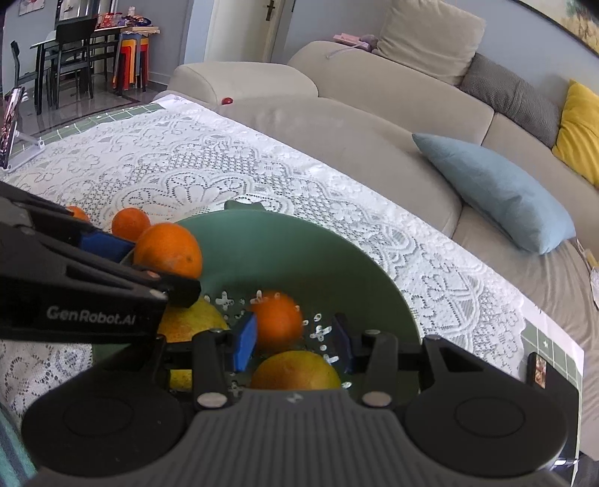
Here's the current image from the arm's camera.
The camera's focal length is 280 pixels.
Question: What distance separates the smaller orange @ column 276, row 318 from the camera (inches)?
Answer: 6 in

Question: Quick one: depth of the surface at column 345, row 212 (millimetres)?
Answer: 407 mm

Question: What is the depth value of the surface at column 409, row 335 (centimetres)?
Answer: 17 cm

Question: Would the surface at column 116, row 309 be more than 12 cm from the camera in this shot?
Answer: No

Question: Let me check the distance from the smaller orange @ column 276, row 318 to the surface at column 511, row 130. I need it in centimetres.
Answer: 120 cm

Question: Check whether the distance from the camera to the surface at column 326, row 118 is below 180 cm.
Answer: Yes

